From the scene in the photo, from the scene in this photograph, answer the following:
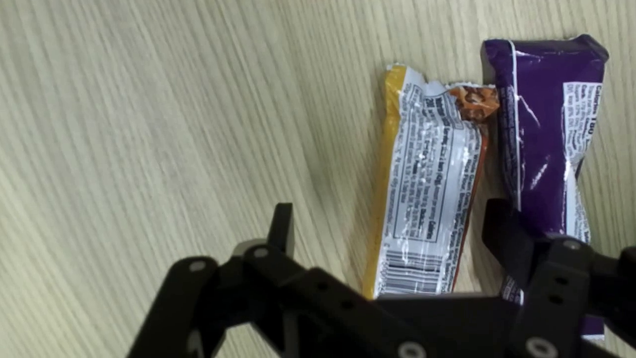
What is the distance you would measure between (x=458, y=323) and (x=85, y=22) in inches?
7.40

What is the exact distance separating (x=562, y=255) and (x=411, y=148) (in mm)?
70

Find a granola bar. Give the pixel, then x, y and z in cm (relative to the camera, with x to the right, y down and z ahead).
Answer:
(427,188), at (4.8, 0.4, 16.2)

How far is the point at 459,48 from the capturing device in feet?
0.538

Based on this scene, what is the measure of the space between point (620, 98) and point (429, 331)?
15.9 centimetres

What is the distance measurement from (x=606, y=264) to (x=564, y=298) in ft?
0.136

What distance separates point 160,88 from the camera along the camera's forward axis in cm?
16.9

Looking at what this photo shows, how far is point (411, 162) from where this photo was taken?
0.528ft

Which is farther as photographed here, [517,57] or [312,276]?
[517,57]

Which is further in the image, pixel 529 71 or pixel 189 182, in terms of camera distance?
pixel 189 182

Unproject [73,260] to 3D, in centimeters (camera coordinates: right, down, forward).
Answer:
(-13.0, 4.3, 19.2)

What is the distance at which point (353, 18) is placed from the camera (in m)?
0.161

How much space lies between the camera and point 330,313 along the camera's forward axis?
0.083 m

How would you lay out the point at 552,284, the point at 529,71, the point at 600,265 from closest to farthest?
1. the point at 552,284
2. the point at 600,265
3. the point at 529,71

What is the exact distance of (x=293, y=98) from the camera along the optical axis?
17.0 cm

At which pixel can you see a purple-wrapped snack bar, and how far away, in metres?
[541, 125], 0.157 metres

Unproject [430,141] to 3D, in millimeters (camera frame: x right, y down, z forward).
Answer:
(48, -16, 159)

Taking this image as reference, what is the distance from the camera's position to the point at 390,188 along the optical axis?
16.4 centimetres

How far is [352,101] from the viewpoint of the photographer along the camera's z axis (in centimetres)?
17.0
